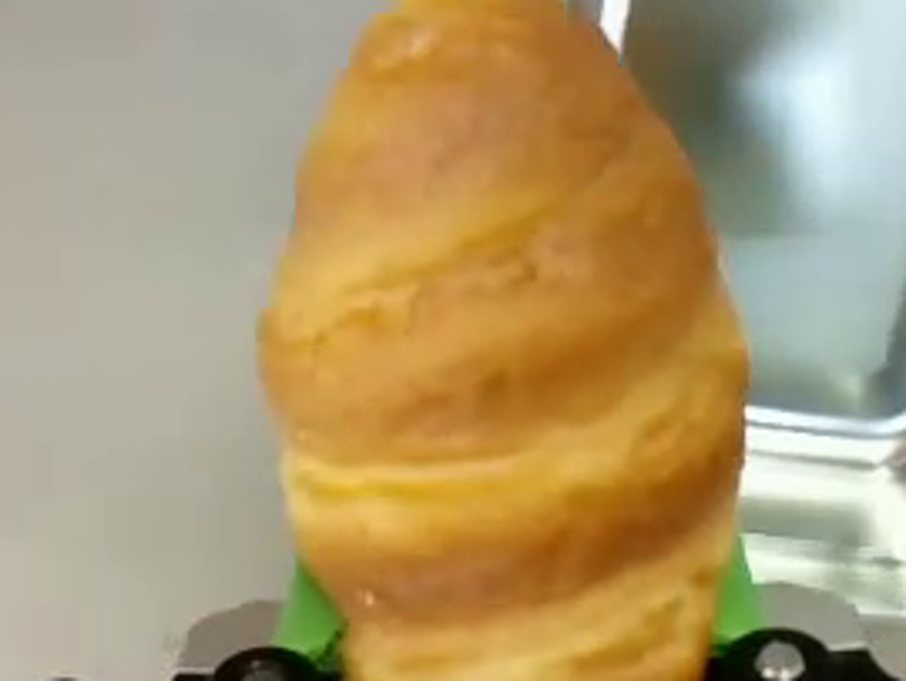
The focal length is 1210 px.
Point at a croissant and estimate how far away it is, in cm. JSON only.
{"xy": [508, 407], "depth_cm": 9.9}
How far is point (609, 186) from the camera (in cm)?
10.1
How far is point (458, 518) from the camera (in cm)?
10.0
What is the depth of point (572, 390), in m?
0.099
